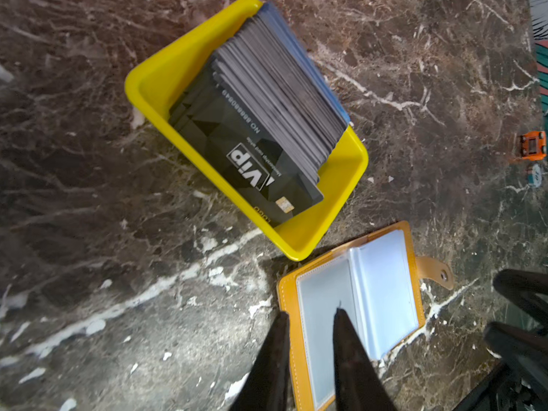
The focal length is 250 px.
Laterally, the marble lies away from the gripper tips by 106 mm to the left.
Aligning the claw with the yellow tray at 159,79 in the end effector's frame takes 77 mm to the left and 73 mm up.
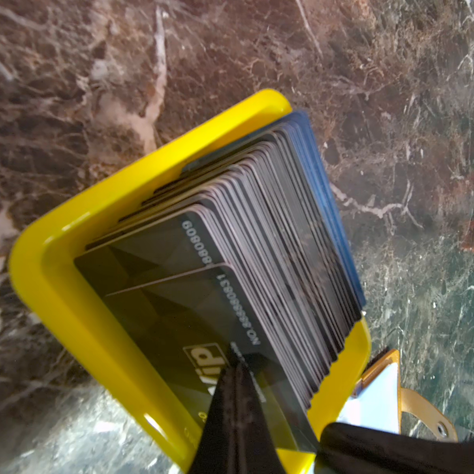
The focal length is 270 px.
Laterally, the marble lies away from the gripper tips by 68 mm to the left.
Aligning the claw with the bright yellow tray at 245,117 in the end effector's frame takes 5 mm to the right and 79 mm up.
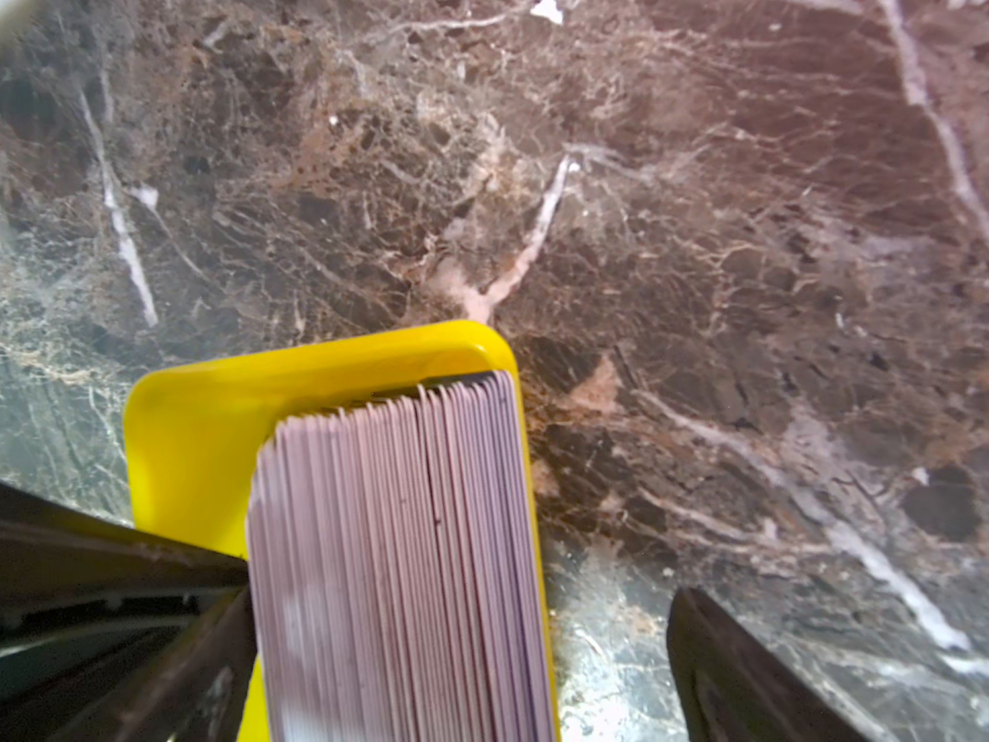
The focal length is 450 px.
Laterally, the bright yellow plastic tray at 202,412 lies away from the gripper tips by 64 mm to the left.
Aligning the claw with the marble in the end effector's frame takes 79 mm to the right and 73 mm up.
